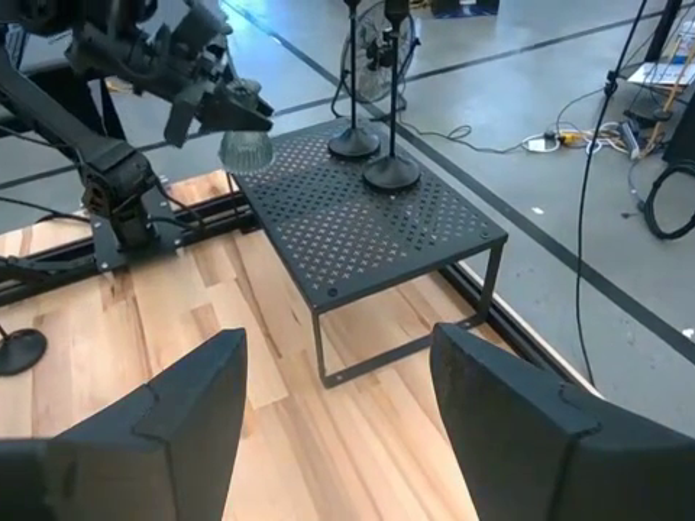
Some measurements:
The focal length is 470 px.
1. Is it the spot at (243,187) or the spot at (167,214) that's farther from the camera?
The spot at (167,214).
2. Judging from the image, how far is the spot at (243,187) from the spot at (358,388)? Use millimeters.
Approximately 272 millimetres.
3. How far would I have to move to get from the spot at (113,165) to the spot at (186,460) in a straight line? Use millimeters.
Approximately 607 millimetres.
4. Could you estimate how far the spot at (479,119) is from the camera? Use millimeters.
Approximately 2748 millimetres.
